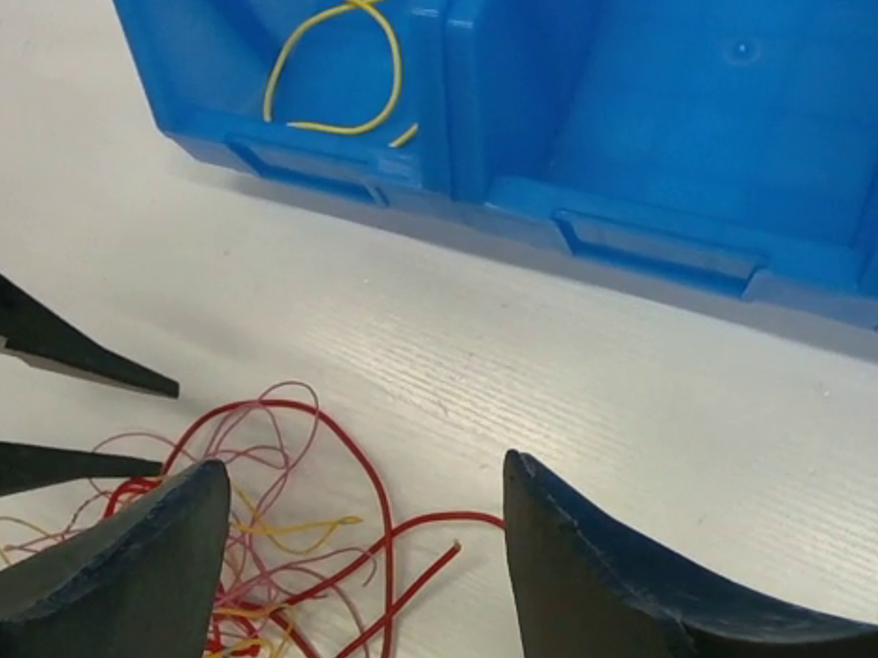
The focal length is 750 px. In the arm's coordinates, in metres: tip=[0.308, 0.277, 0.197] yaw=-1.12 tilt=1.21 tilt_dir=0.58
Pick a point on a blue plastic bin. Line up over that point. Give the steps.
Blue plastic bin: pixel (728, 106)
Spot straight below the gripper: (522, 543)
Offset right in the image: about 0.101 m
Offset up in the image: about 0.173 m
Image right, in the arm's axes = (cos(yaw), sin(yaw)) = (cos(-1.12), sin(-1.12)) = (0.436, -0.900)
Image up, in the arm's axes = (-sin(yaw), cos(yaw)) = (0.900, 0.436)
Move = offset right * image right + offset up * image up = 0.101 * (0.436, -0.900) + 0.173 * (0.900, 0.436) = (0.200, -0.015) m
Target = tip + move = (0.308, 0.277) + (0.200, -0.015) = (0.508, 0.262) m
Distance to move = sqrt(0.200^2 + (-0.015)^2) = 0.201 m
Lined up to begin with (within 0.02 m)? 0.201 >= 0.02, so no
